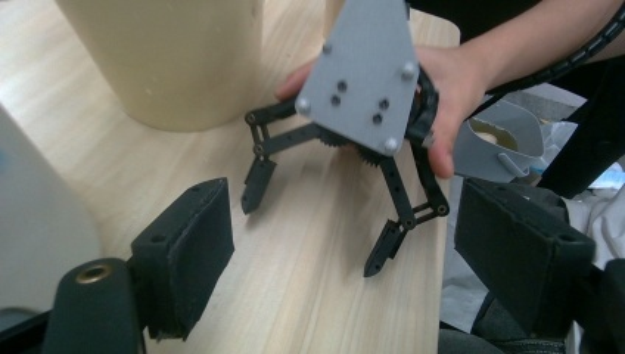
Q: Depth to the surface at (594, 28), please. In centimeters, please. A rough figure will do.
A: The depth is 26 centimeters.
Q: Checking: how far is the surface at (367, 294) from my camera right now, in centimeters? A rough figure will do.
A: 22 centimeters or so.
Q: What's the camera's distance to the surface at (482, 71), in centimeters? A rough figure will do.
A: Roughly 24 centimeters from the viewpoint.
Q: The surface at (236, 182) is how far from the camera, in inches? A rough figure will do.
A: 10 inches from the camera.
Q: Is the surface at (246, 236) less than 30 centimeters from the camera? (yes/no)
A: Yes.
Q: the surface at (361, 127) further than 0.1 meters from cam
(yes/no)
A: Yes.
